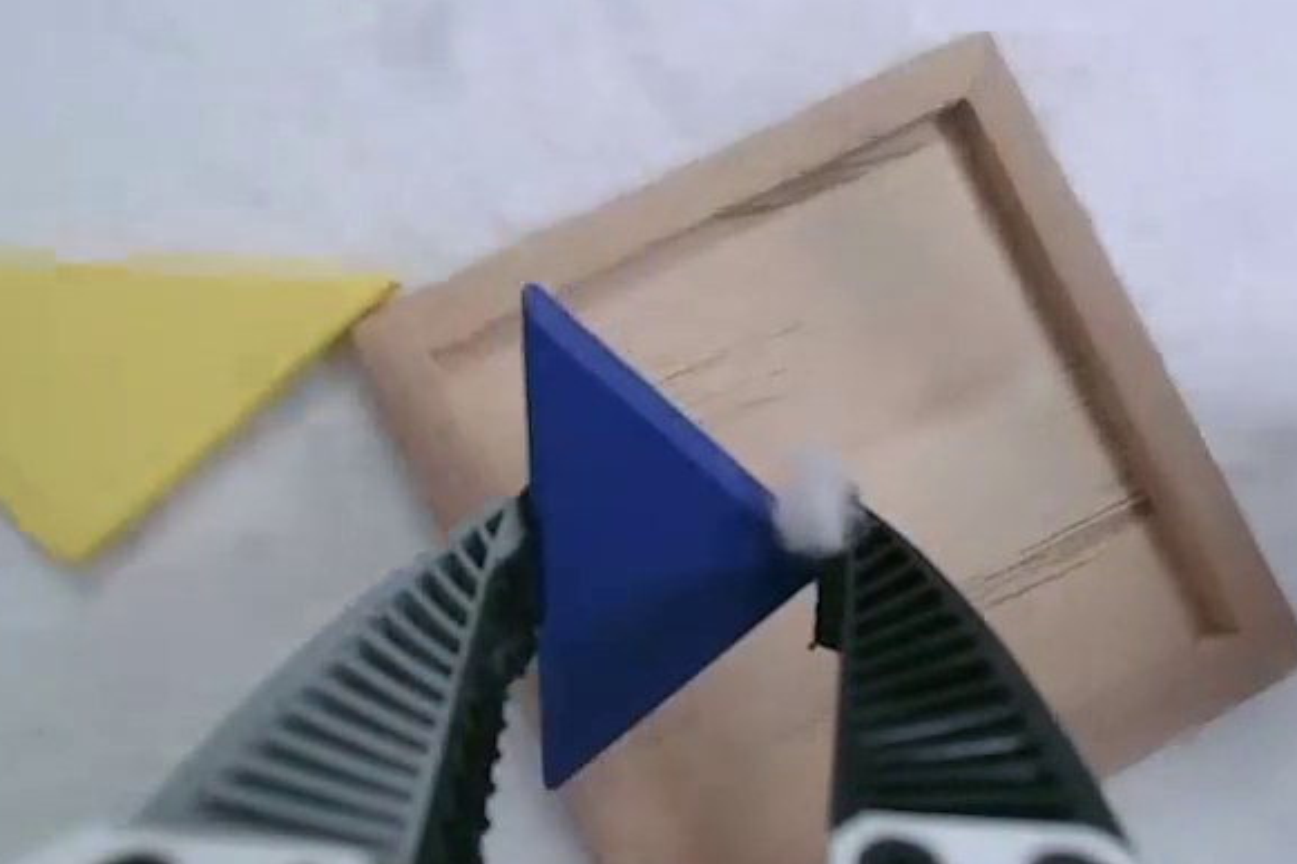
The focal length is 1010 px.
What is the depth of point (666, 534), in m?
0.114
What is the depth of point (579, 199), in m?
0.180
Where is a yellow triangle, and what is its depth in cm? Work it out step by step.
Location: (117, 387)
Opposite edges: (146, 514), (155, 258)
Apparent size = √((155 - 146)² + (514 - 258)²) = 256 px
True size ≈ 4.1 cm
Depth = focal length × true size / apparent size = 1010 × 4.1 / 256 = 16.2 cm
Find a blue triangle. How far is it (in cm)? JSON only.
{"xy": [639, 532], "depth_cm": 11.4}
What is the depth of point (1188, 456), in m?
0.174
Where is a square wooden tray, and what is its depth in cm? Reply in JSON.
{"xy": [1074, 378], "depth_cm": 18.0}
